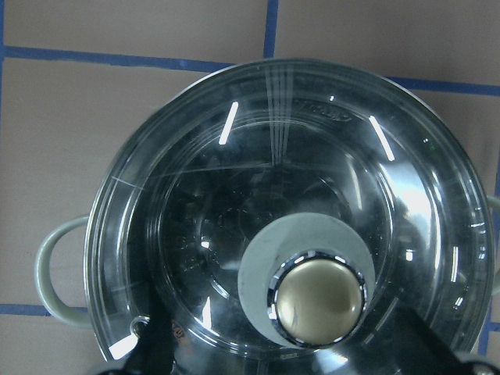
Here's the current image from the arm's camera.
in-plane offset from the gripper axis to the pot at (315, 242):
0.7 in right, 1.2 in up.
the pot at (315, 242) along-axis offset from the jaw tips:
0.6 in.
